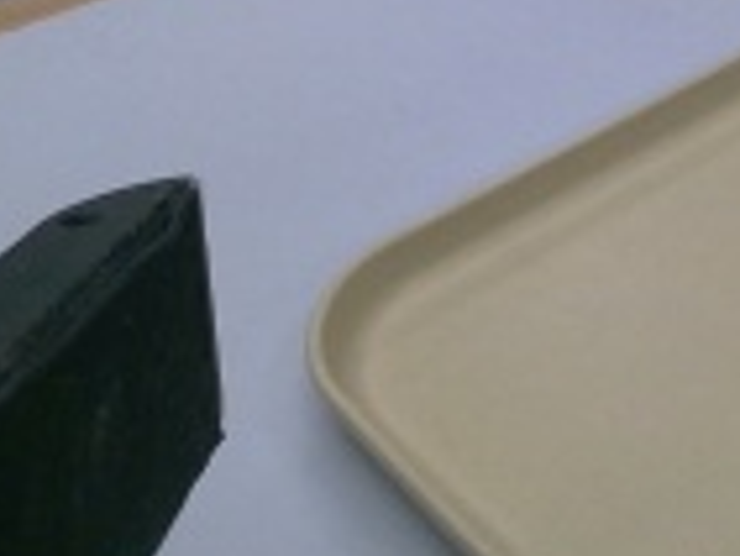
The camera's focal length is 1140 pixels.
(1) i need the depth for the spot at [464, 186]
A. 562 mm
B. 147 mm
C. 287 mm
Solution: C.
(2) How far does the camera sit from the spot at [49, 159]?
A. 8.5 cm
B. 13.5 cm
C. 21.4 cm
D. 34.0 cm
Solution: D.
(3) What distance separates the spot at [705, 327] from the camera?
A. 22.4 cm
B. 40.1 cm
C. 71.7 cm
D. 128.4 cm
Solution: A.
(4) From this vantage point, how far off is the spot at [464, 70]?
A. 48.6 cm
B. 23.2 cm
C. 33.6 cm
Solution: C.
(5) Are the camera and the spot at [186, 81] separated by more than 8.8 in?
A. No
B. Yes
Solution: B.
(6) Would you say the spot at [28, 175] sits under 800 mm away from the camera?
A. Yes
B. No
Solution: A.
